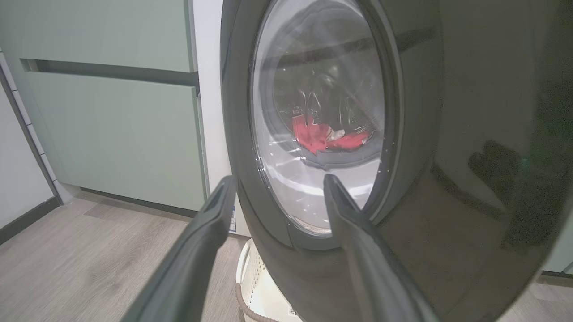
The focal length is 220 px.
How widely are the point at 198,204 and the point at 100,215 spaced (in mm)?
411

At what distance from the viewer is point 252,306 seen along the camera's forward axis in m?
0.550

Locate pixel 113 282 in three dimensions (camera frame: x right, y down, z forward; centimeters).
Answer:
(-47.0, 31.0, 57.8)

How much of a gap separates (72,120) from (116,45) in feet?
0.994

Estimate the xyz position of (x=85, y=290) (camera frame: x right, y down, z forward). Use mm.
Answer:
(-528, 322, 548)

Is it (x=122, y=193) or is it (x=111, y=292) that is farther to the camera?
(x=122, y=193)

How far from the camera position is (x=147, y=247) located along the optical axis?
0.683 meters

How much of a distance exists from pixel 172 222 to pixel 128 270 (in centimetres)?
20.8

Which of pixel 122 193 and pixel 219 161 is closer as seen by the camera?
pixel 219 161

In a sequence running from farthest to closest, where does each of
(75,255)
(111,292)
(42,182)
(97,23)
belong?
1. (42,182)
2. (75,255)
3. (111,292)
4. (97,23)

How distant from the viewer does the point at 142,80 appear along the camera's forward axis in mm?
524

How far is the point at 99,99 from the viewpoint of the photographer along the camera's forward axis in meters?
0.567

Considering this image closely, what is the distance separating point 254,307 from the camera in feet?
1.797

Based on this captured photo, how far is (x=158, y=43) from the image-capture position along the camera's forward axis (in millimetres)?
466

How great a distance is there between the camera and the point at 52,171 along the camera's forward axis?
0.749 meters

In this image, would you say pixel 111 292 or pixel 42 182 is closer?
pixel 111 292

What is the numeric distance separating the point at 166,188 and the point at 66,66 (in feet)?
1.332

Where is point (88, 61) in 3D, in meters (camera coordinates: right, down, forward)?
(-0.486, -0.264, 0.518)

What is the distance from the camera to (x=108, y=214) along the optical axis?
789 millimetres

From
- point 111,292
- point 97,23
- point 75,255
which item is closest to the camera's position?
point 97,23

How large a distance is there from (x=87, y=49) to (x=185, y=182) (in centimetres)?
39.8

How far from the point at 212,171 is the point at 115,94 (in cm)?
31.1

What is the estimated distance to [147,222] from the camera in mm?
775
